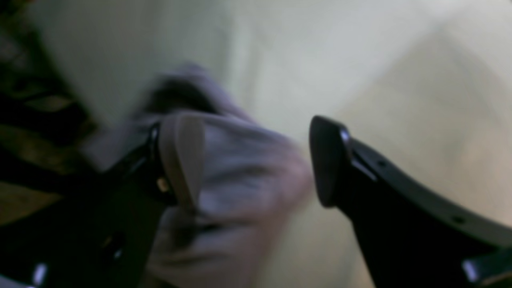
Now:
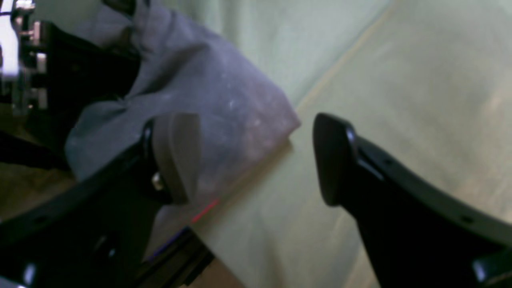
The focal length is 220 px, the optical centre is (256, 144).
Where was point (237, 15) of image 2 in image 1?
[256, 73]
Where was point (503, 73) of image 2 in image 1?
[475, 128]
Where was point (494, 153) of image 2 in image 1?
[472, 195]
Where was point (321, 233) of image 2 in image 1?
[326, 262]
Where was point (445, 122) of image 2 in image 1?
[429, 168]
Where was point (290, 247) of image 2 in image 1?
[298, 275]
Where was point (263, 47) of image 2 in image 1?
[277, 99]
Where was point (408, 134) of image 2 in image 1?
hidden
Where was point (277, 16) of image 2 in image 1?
[289, 74]
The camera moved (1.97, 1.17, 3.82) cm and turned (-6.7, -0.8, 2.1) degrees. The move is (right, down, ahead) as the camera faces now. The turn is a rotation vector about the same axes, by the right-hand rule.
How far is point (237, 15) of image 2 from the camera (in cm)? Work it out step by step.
In image 1: (256, 73)
Lens distortion: small
Corrected for the turn = (256, 73) rotated by (6.7, 0.8, -2.1) degrees = (256, 43)
Shift in y = 43 − 15 = 28 px
Pixels from centre = 43 − 144 = -101 px
Depth = (focal length × move down − pixels from centre × move ahead) / shift = (220 × 1.17 − (-101) × 3.82) / 28 = (257.4 − (-385.82)) / 28 = 643.22 / 28 = 23.0 cm
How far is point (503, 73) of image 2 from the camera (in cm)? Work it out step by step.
In image 1: (475, 128)
Lens distortion: too large to triangulate
Depth ≈ 20.9 cm
